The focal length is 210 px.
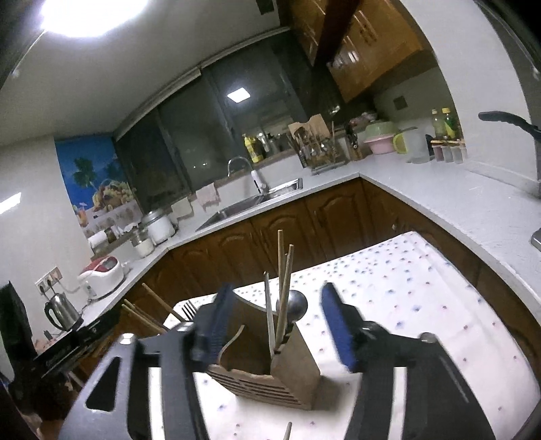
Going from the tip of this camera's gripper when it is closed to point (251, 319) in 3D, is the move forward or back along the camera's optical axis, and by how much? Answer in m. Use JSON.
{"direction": "forward", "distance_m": 0.105}

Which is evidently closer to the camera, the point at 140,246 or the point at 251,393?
the point at 251,393

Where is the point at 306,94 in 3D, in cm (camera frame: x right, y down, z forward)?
(27.4, -121.7, 153.8)

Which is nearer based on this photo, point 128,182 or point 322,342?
point 322,342

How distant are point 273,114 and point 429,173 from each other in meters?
1.45

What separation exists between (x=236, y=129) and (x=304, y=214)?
3.677ft

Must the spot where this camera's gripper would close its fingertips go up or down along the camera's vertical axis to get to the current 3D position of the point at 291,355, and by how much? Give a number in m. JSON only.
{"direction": "down", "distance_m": 0.094}

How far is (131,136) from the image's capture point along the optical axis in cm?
181.3

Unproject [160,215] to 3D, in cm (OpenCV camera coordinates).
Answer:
(-102.6, -15.0, 166.9)

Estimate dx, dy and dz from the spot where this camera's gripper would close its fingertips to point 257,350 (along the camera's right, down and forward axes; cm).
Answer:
(-2.4, 11.9, 11.5)

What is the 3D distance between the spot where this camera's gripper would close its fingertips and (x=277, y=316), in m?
0.10

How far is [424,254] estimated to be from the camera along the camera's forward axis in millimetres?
371

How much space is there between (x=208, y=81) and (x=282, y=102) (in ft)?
2.54

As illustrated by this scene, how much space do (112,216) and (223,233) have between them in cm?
133.3

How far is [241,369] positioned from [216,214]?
5.258 feet

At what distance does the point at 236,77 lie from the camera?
1.54 metres

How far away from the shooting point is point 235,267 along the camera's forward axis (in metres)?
1.43

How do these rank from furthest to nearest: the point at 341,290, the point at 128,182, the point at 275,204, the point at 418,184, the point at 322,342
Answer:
1. the point at 128,182
2. the point at 275,204
3. the point at 418,184
4. the point at 341,290
5. the point at 322,342

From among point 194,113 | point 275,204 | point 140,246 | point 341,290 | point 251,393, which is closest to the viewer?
point 251,393

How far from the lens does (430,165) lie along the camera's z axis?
693 mm

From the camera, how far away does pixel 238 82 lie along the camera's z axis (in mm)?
1564

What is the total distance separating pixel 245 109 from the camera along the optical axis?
1.66 metres

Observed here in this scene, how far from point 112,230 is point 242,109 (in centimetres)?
163.9

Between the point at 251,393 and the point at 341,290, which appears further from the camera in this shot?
the point at 341,290

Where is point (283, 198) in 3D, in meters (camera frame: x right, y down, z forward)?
(0.049, -0.195, 1.205)

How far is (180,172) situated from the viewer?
1.94 m

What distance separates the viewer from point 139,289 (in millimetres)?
1060
